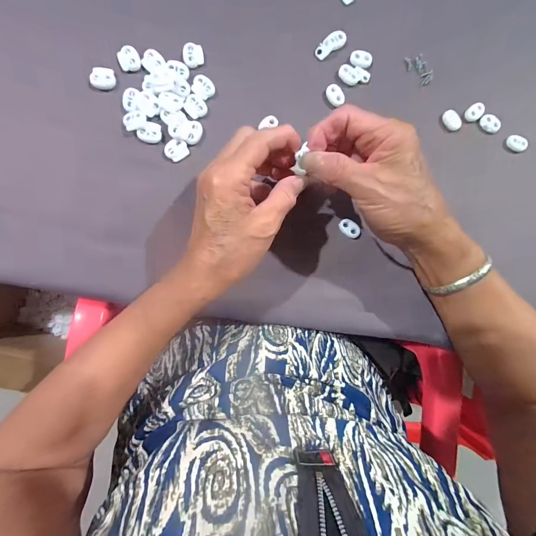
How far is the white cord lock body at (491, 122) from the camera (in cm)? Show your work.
Edge pixels: (478, 124), (501, 124)
Physical size ≈ 2.4 cm
Apparent size = 501 - 478 = 23 px
Focal length ≈ 280 px
Depth = focal length · physical size / apparent size = 280 · 2.4 / 23 = 29.2 cm
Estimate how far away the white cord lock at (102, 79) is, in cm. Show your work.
Edge pixels: (88, 79), (116, 79)
Physical size ≈ 2.6 cm
Apparent size = 116 - 88 = 28 px
Depth = focal length · physical size / apparent size = 280 · 2.6 / 28 = 26.0 cm
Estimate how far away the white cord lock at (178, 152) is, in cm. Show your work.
Edge pixels: (163, 150), (189, 150)
Physical size ≈ 2.5 cm
Apparent size = 189 - 163 = 26 px
Depth = focal length · physical size / apparent size = 280 · 2.5 / 26 = 26.9 cm
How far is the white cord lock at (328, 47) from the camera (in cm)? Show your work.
Edge pixels: (314, 55), (346, 34)
Physical size ≈ 3.9 cm
Apparent size = √((346 - 314)² + (55 - 34)²) = 38 px
Depth = focal length · physical size / apparent size = 280 · 3.9 / 38 = 28.7 cm
